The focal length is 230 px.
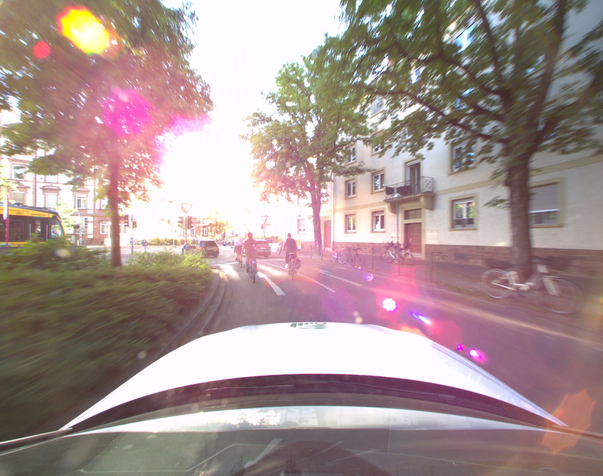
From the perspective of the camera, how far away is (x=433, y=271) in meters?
9.44

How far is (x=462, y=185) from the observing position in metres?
11.7

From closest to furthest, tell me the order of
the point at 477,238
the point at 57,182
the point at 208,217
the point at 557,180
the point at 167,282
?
the point at 167,282 < the point at 557,180 < the point at 477,238 < the point at 57,182 < the point at 208,217

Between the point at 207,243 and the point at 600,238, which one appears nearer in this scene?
the point at 600,238

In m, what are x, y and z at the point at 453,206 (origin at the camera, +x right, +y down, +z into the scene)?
(8.06, -1.61, 12.28)

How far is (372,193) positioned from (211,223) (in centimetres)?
4280

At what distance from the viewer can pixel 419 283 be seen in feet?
24.2

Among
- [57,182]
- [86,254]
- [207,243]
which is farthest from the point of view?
[57,182]

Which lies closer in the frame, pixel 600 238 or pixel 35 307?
pixel 35 307

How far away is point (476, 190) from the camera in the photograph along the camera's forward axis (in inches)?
437

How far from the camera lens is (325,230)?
23.3m

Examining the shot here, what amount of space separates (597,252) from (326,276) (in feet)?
28.9

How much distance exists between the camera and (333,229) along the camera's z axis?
21358 millimetres

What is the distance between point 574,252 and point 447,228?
5008 mm

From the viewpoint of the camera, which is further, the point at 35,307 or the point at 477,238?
the point at 477,238

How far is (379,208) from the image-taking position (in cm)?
1716

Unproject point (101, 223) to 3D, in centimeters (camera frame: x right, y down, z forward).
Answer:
(-3114, -202, 3444)

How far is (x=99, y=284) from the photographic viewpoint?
3688 mm

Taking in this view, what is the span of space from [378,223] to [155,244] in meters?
36.2

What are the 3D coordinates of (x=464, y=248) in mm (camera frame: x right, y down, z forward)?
(8134, 599, 11584)

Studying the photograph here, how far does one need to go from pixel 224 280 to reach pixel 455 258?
11.6m

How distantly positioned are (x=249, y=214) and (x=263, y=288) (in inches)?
2358

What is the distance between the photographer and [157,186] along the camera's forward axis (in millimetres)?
8531
